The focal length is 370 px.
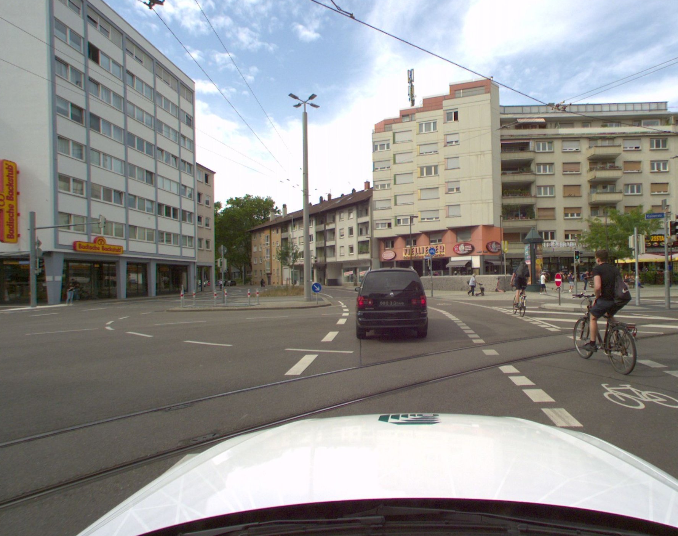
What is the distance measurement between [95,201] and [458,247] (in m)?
34.7

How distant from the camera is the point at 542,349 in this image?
674cm

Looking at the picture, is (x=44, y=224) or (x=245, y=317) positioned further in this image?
(x=44, y=224)

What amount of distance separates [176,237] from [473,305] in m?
36.6

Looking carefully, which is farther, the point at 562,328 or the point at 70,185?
the point at 70,185

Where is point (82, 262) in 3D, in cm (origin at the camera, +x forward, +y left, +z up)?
(4036, 2380, 52)

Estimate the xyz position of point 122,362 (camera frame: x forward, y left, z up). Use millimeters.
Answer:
(7591, 3849, -1718)

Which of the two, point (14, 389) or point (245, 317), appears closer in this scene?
point (14, 389)

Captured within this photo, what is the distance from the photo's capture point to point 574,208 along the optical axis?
1616 inches

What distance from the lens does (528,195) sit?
41.2 meters

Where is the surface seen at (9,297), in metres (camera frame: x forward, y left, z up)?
(33.52, 24.75, -2.29)

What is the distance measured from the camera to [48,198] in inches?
1197

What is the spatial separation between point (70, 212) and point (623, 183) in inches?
2176

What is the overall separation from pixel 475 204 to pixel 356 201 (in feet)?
70.6

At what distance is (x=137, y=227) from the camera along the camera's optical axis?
3879 cm

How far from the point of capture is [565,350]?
6579mm

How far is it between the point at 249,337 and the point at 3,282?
103 ft

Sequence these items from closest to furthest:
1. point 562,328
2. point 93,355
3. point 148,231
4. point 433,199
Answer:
1. point 93,355
2. point 562,328
3. point 148,231
4. point 433,199

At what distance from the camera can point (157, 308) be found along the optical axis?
24.6 metres

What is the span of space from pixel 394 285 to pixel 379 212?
4512 centimetres

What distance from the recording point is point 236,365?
691cm

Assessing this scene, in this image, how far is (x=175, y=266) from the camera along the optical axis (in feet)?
176

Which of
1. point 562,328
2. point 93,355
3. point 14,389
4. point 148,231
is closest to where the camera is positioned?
point 14,389
